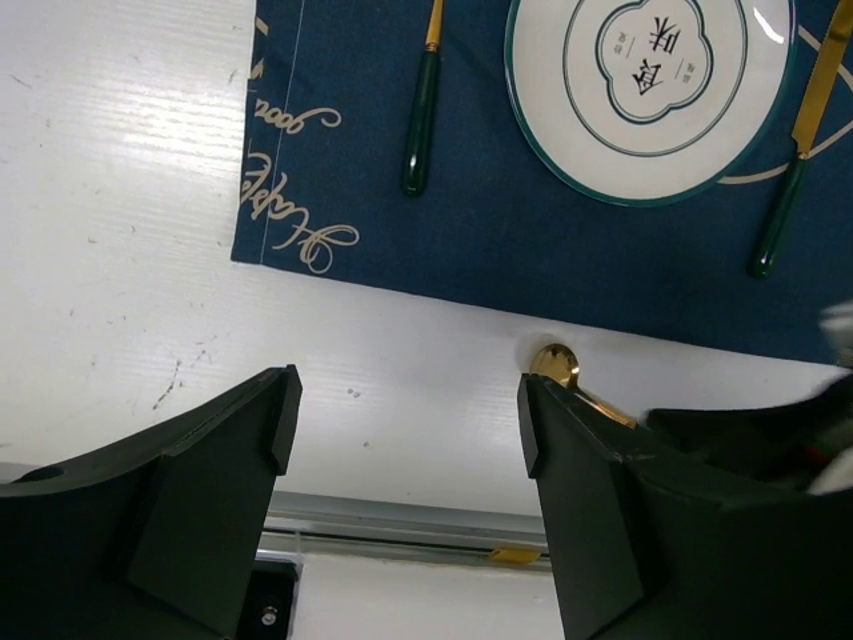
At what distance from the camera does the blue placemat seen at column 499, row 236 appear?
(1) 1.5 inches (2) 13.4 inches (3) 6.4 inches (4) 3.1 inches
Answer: (2) 13.4 inches
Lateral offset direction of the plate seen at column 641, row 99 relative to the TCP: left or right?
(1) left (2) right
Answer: (2) right
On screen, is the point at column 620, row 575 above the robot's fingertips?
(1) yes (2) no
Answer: (2) no
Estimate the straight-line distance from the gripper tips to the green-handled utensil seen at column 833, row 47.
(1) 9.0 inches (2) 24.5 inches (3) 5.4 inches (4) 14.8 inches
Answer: (4) 14.8 inches
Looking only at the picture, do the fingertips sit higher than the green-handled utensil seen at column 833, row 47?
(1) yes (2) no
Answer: (2) no
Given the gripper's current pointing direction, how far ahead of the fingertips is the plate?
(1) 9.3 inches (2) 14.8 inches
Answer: (1) 9.3 inches
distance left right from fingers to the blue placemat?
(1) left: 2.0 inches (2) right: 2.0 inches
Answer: (2) right: 2.0 inches
